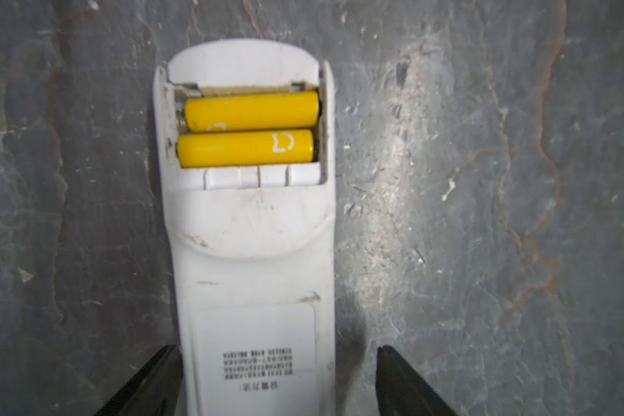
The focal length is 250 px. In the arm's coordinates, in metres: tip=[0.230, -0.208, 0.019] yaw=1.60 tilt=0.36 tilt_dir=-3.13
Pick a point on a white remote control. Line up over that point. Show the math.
White remote control: at (254, 254)
Going straight down, the gripper lands at: (274, 364)
Error right in the image ≈ -0.006 m
Error up in the image ≈ 0.041 m
Image right, in the arm's axes = (cos(yaw), sin(yaw)) = (cos(1.60), sin(1.60)) = (-0.029, 1.000)
Image up, in the arm's axes = (-sin(yaw), cos(yaw)) = (-1.000, -0.029)
Move = error right × image right + error up × image up = -0.006 × (-0.029, 1.000) + 0.041 × (-1.000, -0.029) = (-0.041, -0.007) m
Target = tip + move = (0.230, -0.208) + (-0.041, -0.007) = (0.189, -0.215) m
Distance to move = √((-0.041)² + (-0.007)²) = 0.042 m
Lined up before moving (within 0.02 m)? 0.042 ≥ 0.02, so no
